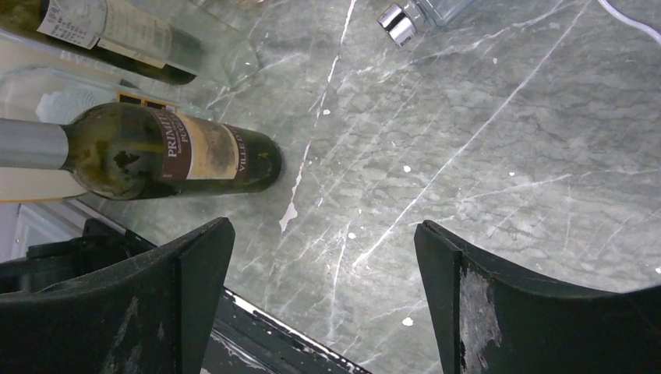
how far till the fingertips are even with the wine bottle at (x=139, y=152)
(in centimetres)
8.8
Compute the lateral displacement of the pale label at (x=205, y=144) from the center of the fingertips. (in centimetres)
left by 10.6
Range to the pale label at (x=205, y=144)? (in centimetres)
28.7
